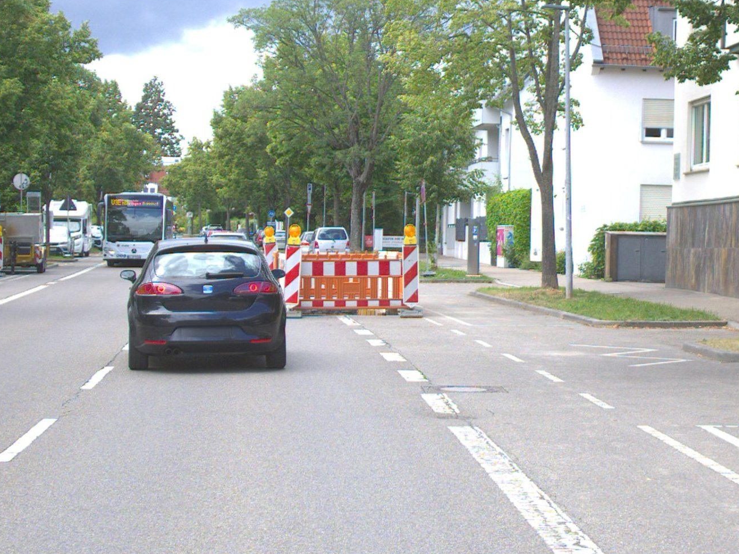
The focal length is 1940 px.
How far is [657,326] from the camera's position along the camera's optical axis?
31.4 meters

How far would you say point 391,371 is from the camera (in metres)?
21.5

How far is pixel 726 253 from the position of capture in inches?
1632

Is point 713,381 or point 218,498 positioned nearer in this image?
point 218,498

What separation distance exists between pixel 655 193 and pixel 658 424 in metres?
46.0

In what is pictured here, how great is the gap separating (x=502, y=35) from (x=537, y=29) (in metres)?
2.07

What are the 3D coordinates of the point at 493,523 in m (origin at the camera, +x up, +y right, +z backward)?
(-1.31, 0.66, -10.36)

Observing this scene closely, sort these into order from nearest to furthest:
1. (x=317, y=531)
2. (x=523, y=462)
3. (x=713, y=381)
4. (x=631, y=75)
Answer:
(x=317, y=531)
(x=523, y=462)
(x=713, y=381)
(x=631, y=75)

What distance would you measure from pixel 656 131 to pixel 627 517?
168 ft

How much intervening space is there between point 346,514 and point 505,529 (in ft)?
3.09

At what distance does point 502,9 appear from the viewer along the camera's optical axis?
133 ft

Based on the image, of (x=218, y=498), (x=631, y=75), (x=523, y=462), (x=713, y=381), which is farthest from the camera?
(x=631, y=75)

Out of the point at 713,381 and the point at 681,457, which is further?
the point at 713,381

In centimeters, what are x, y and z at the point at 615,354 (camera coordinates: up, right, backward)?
(-97, 309, -2447)

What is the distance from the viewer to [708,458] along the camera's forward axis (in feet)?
44.0

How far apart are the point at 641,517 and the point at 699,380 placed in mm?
9807

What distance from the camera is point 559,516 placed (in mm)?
10591

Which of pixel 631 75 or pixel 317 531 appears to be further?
pixel 631 75

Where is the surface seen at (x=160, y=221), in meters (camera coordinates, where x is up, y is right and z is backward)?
(2.25, -8.58, -79.70)

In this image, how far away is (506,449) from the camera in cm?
1385

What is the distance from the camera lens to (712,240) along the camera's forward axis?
42943 millimetres

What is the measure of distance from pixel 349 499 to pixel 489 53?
100 ft

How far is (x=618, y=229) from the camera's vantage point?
58.2 meters
